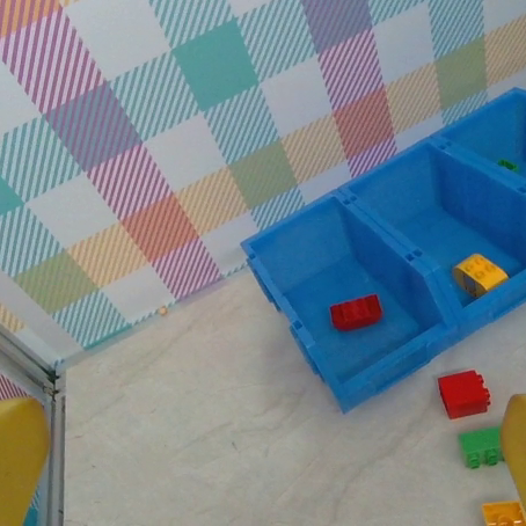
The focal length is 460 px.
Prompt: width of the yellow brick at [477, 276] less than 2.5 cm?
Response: Nope

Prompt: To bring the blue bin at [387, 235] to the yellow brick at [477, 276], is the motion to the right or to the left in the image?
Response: right

